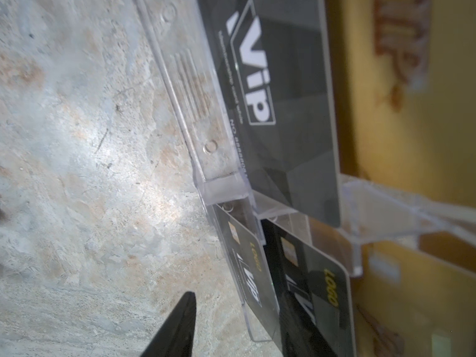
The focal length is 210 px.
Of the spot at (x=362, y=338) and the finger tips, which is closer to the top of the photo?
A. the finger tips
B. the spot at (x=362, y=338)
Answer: A
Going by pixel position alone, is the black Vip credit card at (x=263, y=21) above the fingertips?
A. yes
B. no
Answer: A
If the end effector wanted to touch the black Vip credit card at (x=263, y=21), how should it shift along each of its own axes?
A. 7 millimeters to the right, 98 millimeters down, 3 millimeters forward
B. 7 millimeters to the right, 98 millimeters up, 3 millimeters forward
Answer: B
